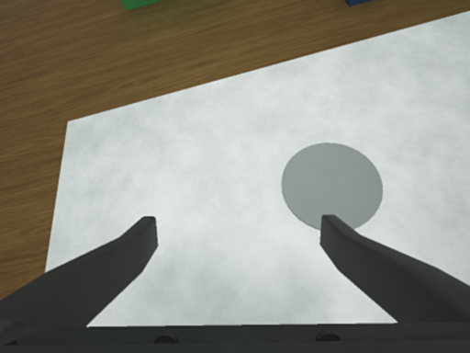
The Euclidean distance from the gripper fingertips to the coaster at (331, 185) is 15.9 cm.
For the fingers to line up with the surface at (89, 182), the hand should shift 18.2 cm to the left.
The lateral and vertical move bringing the gripper in line with the surface at (343, 116) is 12.5 cm to the right and 6.1 cm up.
The TCP must translate sideways to align with the surface at (453, 58), by 25.9 cm to the right.
The along-axis distance from the fingertips to the surface at (89, 182) works out to 18.6 cm.
The surface at (343, 116) lies ahead of the gripper tips, along the gripper axis, by 17.7 cm.
From the hand camera's perspective, the surface at (453, 58) is offset from the gripper centerline by 12.8 cm up.
